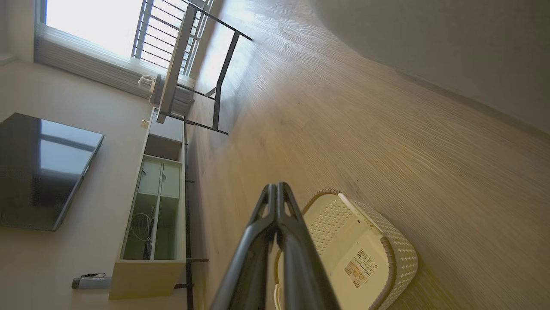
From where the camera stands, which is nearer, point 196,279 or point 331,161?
point 331,161

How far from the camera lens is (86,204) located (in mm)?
1568

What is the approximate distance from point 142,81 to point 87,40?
0.89m

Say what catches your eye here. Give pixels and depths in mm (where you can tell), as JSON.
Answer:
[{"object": "wall screen", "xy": [42, 172], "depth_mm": 1456}, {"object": "low cabinet", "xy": [154, 207], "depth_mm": 1564}, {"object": "black-legged table", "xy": [184, 64]}]

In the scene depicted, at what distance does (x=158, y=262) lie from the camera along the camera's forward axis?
3.835 ft

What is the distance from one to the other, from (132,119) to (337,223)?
294.9cm

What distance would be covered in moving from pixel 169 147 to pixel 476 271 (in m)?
2.29

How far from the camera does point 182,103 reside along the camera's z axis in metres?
3.32

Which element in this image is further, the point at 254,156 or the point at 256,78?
the point at 256,78

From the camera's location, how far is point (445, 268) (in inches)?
15.03

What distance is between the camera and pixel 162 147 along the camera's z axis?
6.969ft

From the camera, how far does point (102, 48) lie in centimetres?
297.5

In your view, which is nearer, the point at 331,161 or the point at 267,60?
the point at 331,161

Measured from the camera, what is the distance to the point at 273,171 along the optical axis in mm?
1038

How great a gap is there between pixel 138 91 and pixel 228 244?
3.03 meters

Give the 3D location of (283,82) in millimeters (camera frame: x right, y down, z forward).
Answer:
(58, -418, 1236)

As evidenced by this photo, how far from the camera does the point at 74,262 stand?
1.26 meters

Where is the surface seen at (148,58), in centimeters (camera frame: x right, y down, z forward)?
(-193.9, -147.5, 325.7)
